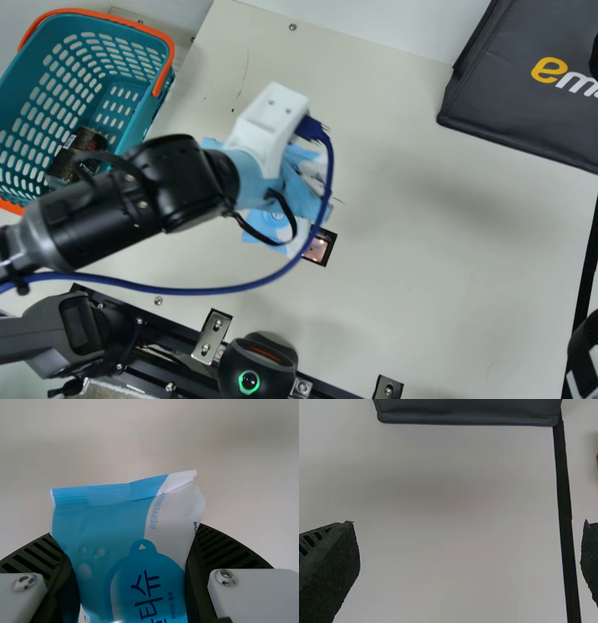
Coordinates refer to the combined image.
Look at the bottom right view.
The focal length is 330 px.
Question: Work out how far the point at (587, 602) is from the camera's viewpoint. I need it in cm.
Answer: Around 40.0 cm

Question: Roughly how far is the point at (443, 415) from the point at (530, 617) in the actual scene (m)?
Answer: Around 0.336 m

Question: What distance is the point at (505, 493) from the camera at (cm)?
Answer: Around 47.9 cm

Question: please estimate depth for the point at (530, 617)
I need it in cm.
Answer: Around 40.2 cm

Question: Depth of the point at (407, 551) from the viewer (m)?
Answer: Around 0.458 m

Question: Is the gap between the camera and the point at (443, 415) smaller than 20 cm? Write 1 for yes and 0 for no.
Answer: 0

